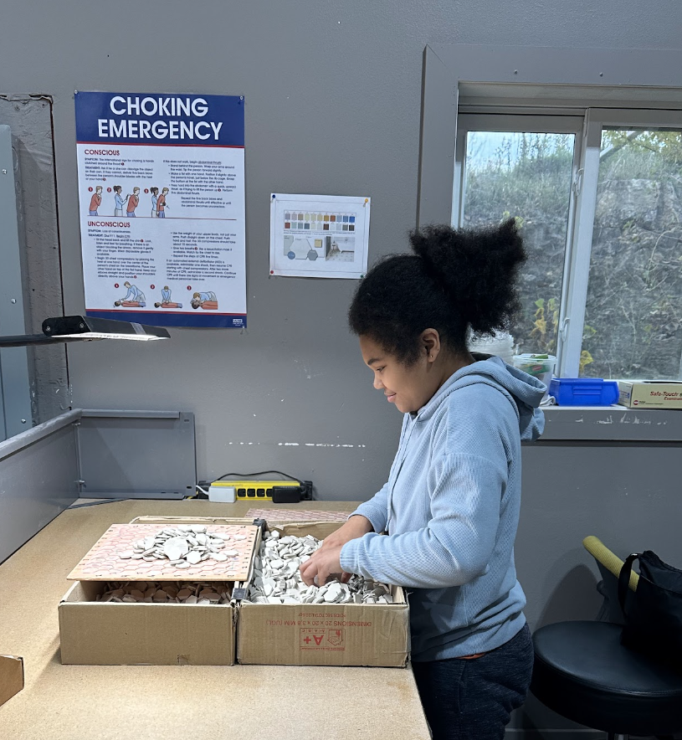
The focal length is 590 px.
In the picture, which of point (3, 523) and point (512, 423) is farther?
point (3, 523)

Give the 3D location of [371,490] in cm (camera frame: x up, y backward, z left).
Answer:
(-41, -199, -10)

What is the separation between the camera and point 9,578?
132 cm

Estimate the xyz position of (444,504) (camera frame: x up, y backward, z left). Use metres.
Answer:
(-0.22, -0.97, -0.17)

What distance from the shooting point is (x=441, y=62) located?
5.97 feet

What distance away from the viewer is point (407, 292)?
1.09 meters

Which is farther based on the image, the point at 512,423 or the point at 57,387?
the point at 57,387

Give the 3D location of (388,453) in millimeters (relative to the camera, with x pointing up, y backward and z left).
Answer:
(-281, -1982, -159)

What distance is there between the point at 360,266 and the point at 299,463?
0.67 metres

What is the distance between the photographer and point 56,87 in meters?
1.81

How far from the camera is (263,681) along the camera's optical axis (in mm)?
989

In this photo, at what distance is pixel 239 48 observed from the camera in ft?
5.94

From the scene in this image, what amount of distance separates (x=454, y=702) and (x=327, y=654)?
0.90 feet

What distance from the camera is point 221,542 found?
124 centimetres

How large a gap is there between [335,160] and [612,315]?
1102 mm

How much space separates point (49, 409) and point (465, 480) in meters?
1.51

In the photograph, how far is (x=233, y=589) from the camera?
108cm

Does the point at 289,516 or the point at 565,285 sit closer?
the point at 289,516

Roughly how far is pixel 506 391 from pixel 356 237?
96 cm

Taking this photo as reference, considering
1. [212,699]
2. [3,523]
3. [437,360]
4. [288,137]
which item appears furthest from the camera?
[288,137]

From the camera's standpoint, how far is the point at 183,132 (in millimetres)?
1823

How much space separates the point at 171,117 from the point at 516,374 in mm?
1324

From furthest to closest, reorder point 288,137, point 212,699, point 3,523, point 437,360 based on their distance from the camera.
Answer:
point 288,137, point 3,523, point 437,360, point 212,699
